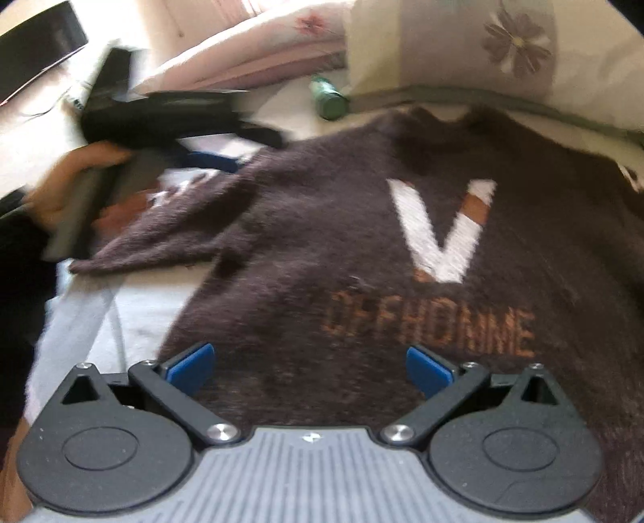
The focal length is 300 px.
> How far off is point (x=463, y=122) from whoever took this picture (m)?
roughly 0.28 m
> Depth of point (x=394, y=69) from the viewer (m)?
roughly 0.37 m
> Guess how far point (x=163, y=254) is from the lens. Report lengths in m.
roughly 0.28 m
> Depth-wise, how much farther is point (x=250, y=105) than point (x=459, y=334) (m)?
roughly 0.43 m
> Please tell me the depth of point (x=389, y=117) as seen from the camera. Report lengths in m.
roughly 0.31 m
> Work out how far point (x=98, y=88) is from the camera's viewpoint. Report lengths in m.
roughly 0.15 m
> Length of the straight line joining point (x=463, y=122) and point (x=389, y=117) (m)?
roughly 0.09 m
